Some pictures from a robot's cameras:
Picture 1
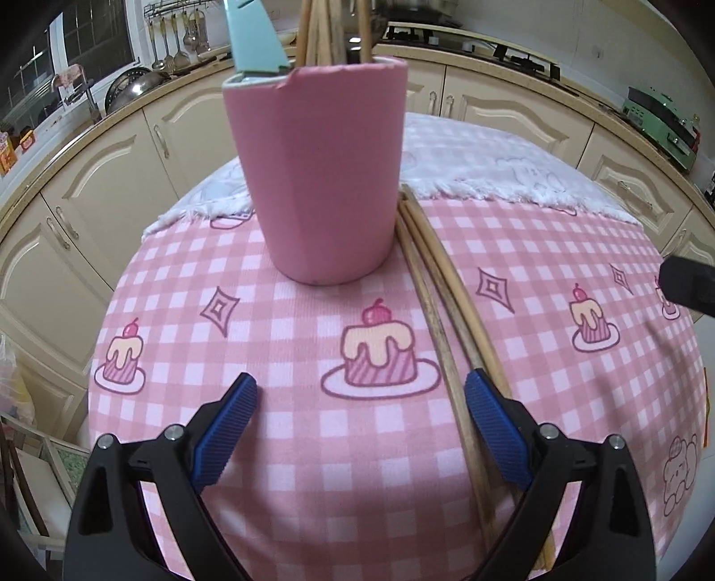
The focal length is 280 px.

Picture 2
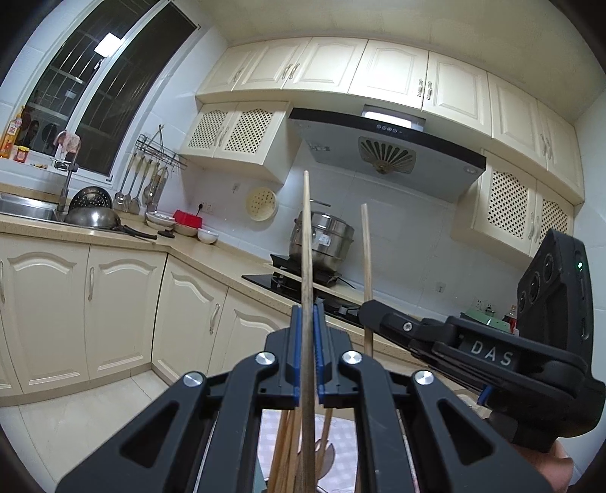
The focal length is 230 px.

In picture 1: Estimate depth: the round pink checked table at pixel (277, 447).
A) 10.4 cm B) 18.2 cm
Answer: A) 10.4 cm
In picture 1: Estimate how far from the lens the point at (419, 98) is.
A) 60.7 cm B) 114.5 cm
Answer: A) 60.7 cm
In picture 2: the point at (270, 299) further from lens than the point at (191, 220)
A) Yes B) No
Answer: B) No
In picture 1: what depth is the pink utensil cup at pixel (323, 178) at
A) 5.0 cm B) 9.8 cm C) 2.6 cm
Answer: B) 9.8 cm
